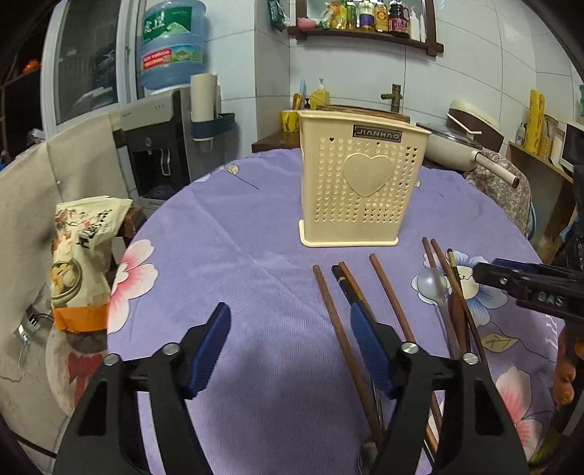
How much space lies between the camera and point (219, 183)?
42.0 cm

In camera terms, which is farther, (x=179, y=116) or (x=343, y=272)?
(x=179, y=116)

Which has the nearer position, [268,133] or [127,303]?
[127,303]

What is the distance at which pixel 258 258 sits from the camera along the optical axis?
0.26m

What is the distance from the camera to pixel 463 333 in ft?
0.51

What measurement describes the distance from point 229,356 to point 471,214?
0.48 meters

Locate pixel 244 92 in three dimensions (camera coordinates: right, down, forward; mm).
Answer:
(-184, -590, 702)

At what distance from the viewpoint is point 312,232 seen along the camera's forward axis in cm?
26.5

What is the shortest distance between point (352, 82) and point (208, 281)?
113.6 centimetres

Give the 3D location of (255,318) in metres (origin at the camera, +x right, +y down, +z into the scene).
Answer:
(-0.033, 0.066, 0.192)

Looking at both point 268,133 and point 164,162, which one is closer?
point 164,162

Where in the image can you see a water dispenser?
(161, 154)

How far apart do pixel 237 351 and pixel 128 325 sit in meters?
0.12

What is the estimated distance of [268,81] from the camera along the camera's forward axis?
75.2 cm

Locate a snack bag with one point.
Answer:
(86, 259)

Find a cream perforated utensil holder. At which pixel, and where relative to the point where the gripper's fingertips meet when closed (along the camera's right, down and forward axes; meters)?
(360, 190), offset (0.073, -0.094, 0.096)

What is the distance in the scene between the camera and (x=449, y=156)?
0.57 metres

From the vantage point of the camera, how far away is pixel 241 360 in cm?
15.9

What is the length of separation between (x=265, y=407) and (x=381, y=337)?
0.351 ft

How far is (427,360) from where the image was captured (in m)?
0.06
